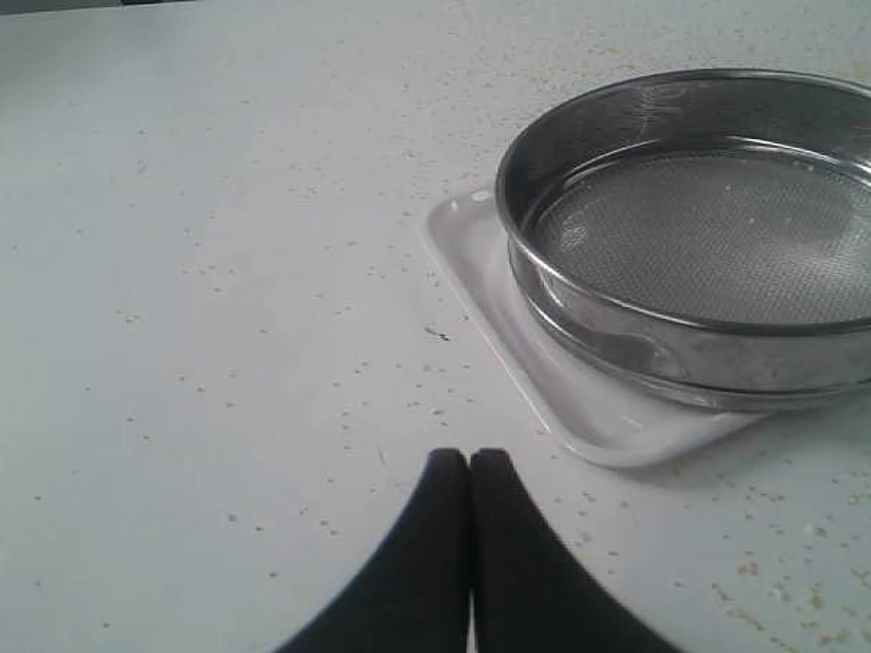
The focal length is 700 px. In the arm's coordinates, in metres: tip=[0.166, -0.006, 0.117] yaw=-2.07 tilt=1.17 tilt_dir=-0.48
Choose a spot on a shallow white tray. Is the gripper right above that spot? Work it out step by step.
Shallow white tray: pixel (574, 406)
Where the gripper would land: below the image
Error right in the image ≈ 0.042 m
Error up in the image ≈ 0.121 m
Image right, in the arm's axes = (cos(yaw), sin(yaw)) = (cos(-2.07), sin(-2.07)) = (-0.479, -0.878)
Image up, in the arm's axes = (-sin(yaw), cos(yaw)) = (0.878, -0.479)
Move = error right * image right + error up * image up = 0.042 * (-0.479, -0.878) + 0.121 * (0.878, -0.479) = (0.086, -0.095) m
Goal = tip + move = (0.166, -0.006) + (0.086, -0.095) = (0.252, -0.101) m
Length of the move = sqrt(0.086^2 + (-0.095)^2) = 0.128 m
Lined up (within 0.02 m)? 0.128 >= 0.02, so no
